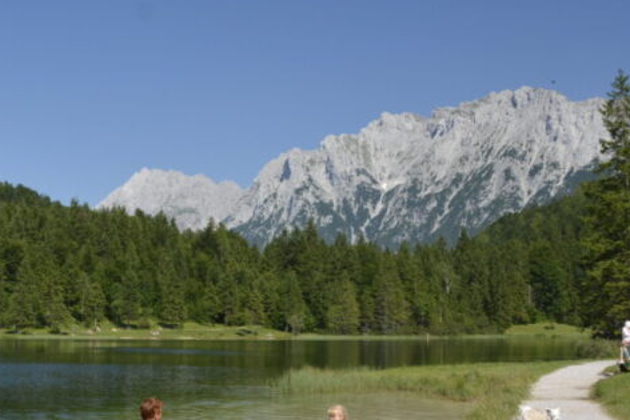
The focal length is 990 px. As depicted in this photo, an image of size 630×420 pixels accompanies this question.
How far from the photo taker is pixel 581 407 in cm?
3644

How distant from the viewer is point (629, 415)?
108 feet

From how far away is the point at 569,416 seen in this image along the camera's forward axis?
33.1 metres

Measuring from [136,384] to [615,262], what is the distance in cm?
3358

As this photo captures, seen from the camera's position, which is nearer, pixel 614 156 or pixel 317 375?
pixel 317 375

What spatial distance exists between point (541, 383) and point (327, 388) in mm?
12686

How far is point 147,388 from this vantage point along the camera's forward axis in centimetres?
5823

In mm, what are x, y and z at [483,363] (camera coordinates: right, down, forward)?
(13119, 12102, 80974)

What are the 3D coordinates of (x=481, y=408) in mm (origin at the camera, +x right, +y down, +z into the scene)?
(6167, 7501, 38762)

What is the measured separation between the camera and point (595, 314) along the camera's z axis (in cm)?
7772

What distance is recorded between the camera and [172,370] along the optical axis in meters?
77.0

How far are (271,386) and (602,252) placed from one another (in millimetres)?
27366

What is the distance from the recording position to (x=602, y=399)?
130ft

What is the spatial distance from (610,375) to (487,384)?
5.95m

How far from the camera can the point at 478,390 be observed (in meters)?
52.3

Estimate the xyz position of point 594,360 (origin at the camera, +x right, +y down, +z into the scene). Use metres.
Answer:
(19.03, 10.35, 71.55)

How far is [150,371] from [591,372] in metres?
33.6

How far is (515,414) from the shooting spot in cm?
3392

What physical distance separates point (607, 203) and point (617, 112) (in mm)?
8564
